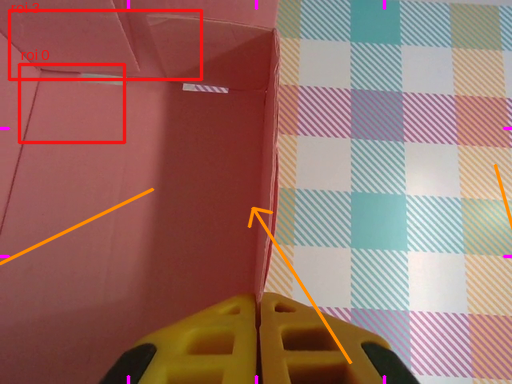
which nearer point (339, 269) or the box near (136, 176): the box near (136, 176)
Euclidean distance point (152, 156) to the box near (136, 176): 0.5 in
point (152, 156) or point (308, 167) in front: point (152, 156)
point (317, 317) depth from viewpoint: 2.9 in
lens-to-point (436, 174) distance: 19.5 in
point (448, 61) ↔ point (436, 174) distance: 7.9 in
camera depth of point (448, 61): 20.8 in
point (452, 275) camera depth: 18.4 in
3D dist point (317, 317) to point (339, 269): 16.4 in
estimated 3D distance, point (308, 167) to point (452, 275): 10.6 in
